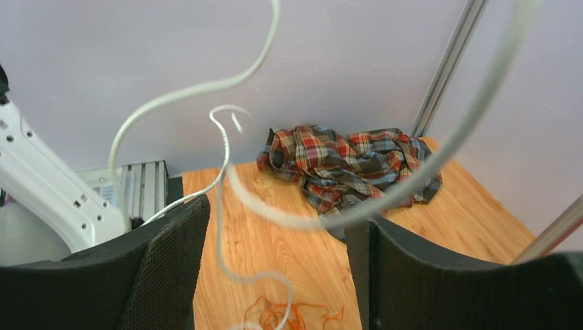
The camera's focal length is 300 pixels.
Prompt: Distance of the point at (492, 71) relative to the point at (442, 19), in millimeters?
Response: roughly 163 mm

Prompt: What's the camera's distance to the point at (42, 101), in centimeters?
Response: 53.8 cm, roughly.

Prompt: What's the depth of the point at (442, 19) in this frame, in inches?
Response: 26.6 in, roughly.

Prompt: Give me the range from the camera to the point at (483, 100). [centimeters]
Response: Maybe 69.2 cm.

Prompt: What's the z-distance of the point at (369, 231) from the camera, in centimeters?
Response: 10.2 cm or so.

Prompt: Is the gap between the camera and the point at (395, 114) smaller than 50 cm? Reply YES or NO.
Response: NO

